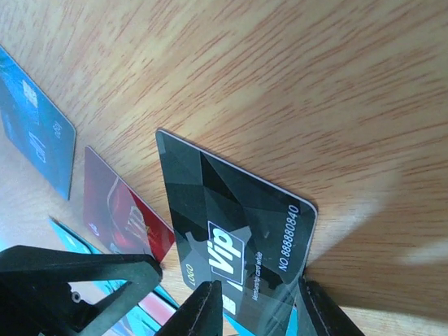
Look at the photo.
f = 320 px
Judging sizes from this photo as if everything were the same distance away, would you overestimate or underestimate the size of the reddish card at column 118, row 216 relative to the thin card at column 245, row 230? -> underestimate
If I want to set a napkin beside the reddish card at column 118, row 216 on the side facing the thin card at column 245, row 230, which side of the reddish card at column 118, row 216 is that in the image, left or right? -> right
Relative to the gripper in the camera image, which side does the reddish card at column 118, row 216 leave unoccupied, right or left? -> right
